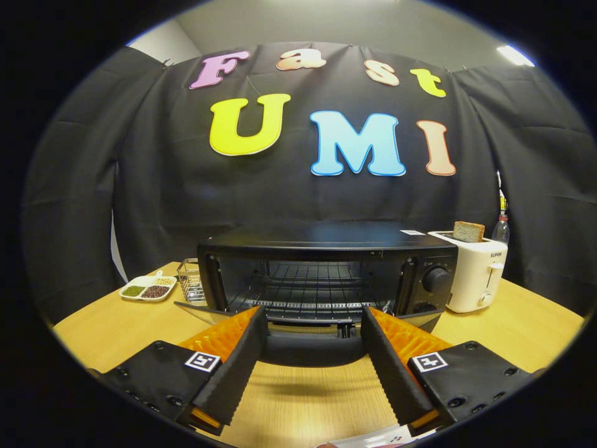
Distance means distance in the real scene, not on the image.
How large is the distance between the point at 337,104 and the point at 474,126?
2.310ft

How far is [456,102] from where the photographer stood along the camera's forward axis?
2.062 ft

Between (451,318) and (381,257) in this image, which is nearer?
(381,257)

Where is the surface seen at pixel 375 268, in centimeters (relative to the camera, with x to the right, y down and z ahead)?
(14.2, 9.4, 34.9)

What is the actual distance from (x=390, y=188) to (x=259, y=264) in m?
0.556

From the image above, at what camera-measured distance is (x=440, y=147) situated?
26.29 inches

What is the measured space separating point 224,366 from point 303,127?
0.777 meters

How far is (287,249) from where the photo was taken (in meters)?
0.219

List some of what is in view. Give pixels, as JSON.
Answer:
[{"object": "toaster oven", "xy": [326, 274]}]

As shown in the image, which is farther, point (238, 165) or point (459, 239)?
point (238, 165)

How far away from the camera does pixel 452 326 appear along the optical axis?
0.795 ft

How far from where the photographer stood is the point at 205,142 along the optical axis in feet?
2.199

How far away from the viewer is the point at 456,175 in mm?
677

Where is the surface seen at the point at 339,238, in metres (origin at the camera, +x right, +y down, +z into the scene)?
(0.054, 0.022, 0.262)

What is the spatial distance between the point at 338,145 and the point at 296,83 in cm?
39.7

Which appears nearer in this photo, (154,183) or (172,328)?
(172,328)

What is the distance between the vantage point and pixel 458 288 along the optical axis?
285 mm

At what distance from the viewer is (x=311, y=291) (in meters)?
0.376
